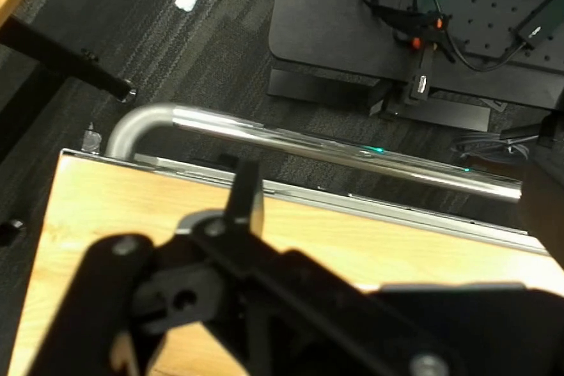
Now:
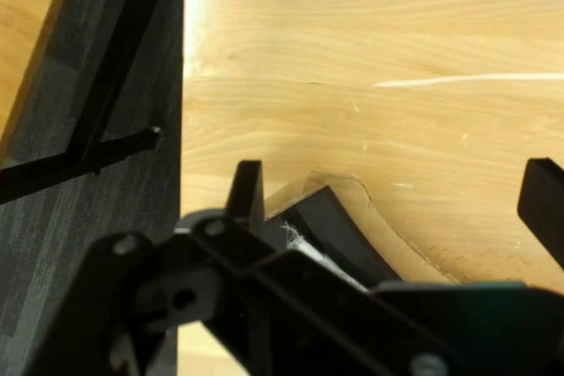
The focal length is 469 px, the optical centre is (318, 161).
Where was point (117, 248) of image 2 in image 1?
on the gripper
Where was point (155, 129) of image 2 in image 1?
[16, 223]
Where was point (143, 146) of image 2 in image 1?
out of view
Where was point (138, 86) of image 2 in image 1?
[7, 174]
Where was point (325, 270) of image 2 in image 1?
on the gripper
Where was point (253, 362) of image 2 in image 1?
on the gripper
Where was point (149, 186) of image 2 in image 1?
out of view
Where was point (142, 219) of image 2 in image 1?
out of view
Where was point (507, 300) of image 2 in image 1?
on the gripper
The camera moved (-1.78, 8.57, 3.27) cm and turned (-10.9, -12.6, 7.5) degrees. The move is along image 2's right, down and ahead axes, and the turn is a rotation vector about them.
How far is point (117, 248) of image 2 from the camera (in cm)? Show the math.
Match in image 1: it moves with the camera, so can't triangulate
Depth by eye ≈ 10.1 cm
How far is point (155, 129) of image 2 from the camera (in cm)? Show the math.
Match in image 1: (16, 223)
Lens distortion: small
With the camera's turn undone = (16, 223) rotated by (10.9, 12.6, -7.5) degrees = (152, 160)
Shift in y = 160 − 129 = 31 px
Pixels from centre = 160 − 161 = -1 px
Depth = (focal length × move down − pixels from centre × move ahead) / shift = (469 × 8.57 − (-1) × 3.27) / 31 = (4019.33 − (-3.27)) / 31 = 4022.6 / 31 = 129.8 cm
